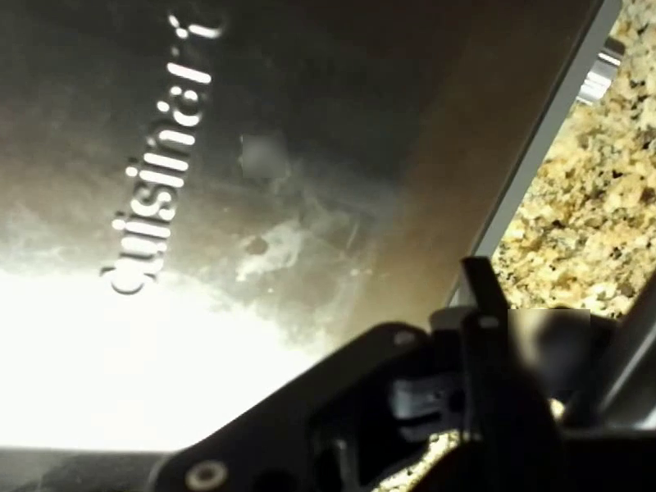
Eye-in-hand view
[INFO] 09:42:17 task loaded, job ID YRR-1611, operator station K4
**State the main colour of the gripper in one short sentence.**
The gripper is mainly black.

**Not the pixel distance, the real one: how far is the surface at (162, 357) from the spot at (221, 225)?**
Roughly 4.6 cm

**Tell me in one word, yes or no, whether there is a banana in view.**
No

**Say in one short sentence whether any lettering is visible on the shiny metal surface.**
Yes, there is lettering on the metal surface.

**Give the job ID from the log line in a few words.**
Job ID YRR-1611

